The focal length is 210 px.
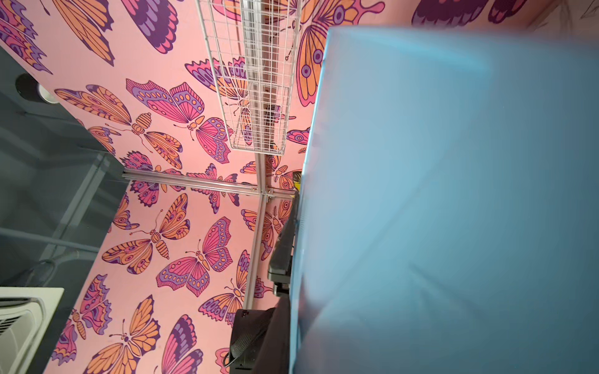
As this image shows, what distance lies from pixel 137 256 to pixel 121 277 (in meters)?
0.069

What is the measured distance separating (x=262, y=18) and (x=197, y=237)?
0.664m

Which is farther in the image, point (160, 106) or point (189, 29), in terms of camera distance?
point (160, 106)

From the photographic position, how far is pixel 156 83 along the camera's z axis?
1.522 ft

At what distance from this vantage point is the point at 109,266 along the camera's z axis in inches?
26.94

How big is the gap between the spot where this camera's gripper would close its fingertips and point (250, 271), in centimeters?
68.6

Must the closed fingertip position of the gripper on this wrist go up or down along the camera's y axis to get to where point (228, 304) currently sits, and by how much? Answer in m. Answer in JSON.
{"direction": "down", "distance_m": 0.318}

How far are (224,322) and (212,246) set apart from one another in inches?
9.04

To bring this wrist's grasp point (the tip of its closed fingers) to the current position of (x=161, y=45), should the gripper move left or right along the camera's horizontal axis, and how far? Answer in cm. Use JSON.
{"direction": "left", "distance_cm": 24.9}

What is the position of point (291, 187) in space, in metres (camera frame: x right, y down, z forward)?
(-0.011, 0.013, 0.802)

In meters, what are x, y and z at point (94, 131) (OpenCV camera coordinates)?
(-0.594, -0.145, 0.624)

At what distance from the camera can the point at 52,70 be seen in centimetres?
45.9

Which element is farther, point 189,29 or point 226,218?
point 226,218

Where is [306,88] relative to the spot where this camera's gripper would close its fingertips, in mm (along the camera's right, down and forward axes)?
(26, -244, 362)

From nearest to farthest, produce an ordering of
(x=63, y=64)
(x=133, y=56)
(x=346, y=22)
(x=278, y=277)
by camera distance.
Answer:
(x=278, y=277) < (x=346, y=22) < (x=133, y=56) < (x=63, y=64)

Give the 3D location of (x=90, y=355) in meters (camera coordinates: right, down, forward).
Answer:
(-0.582, 0.456, 0.598)

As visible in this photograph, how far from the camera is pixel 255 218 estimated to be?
0.797 metres

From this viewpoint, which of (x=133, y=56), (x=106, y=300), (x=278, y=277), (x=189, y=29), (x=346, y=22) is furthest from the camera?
(x=106, y=300)

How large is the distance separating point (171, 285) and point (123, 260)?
17.9 centimetres

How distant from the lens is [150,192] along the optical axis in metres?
0.784

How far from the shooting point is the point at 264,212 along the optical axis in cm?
79.9

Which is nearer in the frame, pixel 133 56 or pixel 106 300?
pixel 133 56

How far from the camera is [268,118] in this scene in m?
0.519

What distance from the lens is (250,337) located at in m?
0.242

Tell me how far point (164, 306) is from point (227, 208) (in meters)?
0.343

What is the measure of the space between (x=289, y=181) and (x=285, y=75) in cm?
41.3

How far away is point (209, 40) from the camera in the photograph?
0.381 metres
